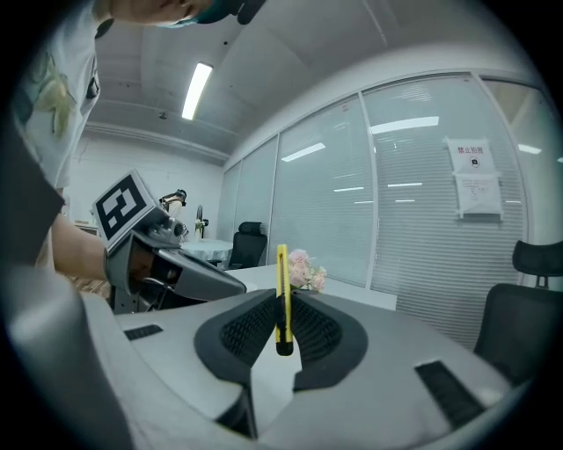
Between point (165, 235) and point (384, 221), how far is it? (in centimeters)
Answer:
It's about 100.8 cm.
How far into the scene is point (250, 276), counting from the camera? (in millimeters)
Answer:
893 mm from the camera.
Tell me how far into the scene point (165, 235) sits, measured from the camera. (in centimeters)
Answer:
Point (165, 235) sits about 12.4 cm away.
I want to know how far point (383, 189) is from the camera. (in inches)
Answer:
Its depth is about 29.3 in.
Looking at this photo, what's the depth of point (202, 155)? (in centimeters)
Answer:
It's 305.1 cm away.
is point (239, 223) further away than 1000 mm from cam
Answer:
yep
